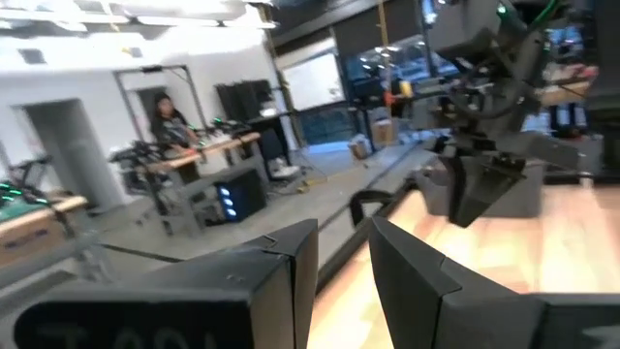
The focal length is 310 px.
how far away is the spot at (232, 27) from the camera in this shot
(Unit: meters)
4.717 m
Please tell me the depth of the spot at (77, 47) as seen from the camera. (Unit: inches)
160.8 in
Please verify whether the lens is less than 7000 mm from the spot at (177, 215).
yes
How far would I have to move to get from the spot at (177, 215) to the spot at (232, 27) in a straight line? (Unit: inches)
115.1 in
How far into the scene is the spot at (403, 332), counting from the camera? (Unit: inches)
3.0 in
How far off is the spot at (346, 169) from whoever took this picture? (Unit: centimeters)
452.8 cm
